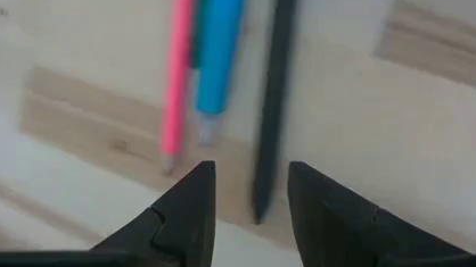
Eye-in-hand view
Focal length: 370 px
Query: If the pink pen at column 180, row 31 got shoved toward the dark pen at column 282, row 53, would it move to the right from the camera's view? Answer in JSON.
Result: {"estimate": "yes"}
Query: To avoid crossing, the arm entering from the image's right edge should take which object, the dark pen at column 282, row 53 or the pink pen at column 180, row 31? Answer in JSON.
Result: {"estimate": "the dark pen"}
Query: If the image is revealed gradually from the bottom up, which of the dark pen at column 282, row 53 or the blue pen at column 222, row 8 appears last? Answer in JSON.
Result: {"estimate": "the blue pen"}
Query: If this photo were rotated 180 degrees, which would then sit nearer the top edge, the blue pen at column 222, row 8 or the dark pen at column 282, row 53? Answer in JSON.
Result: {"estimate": "the dark pen"}
